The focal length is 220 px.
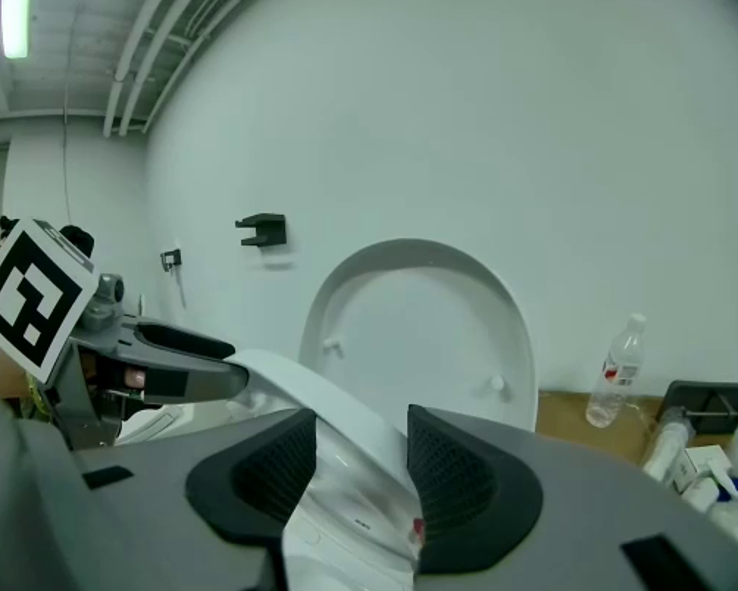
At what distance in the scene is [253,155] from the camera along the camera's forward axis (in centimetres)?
70.2

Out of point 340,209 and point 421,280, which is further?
point 340,209

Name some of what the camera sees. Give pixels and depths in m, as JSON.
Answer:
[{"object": "lid", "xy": [416, 322], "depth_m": 0.293}]

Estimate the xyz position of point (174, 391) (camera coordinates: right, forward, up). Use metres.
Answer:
(-0.116, 0.099, -0.057)

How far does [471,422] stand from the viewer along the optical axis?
0.08 metres

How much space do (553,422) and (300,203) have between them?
83.3 cm

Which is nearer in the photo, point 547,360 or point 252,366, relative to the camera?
point 252,366

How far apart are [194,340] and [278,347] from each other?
0.70 m

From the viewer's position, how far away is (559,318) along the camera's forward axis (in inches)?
15.08

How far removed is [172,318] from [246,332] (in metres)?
1.23

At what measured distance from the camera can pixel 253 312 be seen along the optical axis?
86.1 centimetres

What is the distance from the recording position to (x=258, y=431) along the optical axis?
7.5cm

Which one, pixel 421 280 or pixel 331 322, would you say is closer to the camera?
pixel 421 280

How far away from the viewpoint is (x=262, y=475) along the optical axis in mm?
62

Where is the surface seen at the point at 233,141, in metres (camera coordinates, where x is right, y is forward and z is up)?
(-0.574, 0.749, 0.665)

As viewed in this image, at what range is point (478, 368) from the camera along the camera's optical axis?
0.807 feet

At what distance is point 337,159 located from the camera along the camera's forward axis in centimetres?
55.6

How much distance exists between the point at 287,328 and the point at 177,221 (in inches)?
46.83
